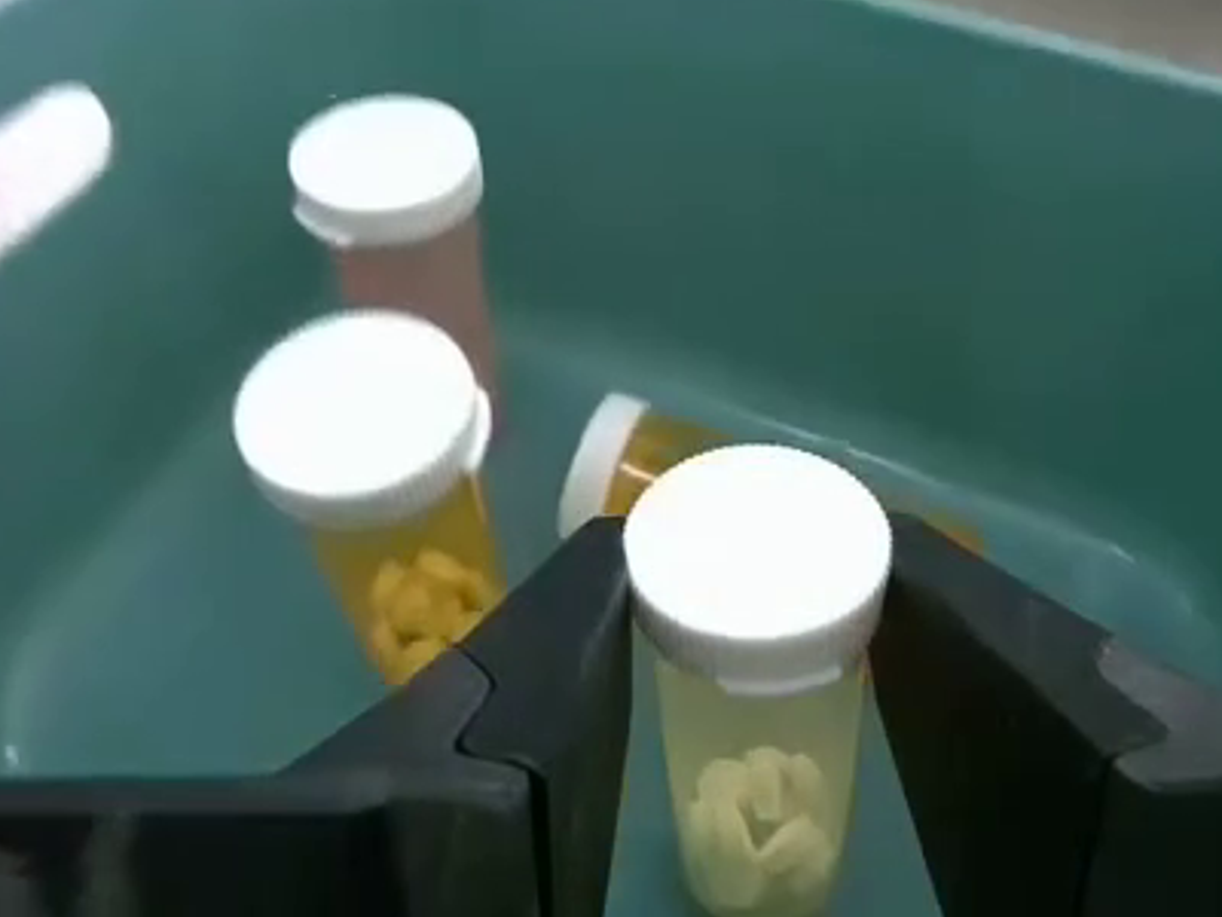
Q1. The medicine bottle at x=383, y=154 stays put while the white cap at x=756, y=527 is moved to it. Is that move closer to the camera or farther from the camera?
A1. Farther.

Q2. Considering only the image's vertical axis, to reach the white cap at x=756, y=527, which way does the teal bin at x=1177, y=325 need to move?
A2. Down.

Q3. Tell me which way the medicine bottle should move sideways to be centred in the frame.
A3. Right.

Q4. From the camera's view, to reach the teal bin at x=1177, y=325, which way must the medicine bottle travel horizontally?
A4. Right.

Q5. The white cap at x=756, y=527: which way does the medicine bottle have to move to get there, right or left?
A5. Right.

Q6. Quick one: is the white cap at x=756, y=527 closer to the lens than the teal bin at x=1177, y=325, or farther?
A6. Closer.

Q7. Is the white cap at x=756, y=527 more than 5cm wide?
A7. No.

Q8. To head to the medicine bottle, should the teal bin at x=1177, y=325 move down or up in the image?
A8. Up.

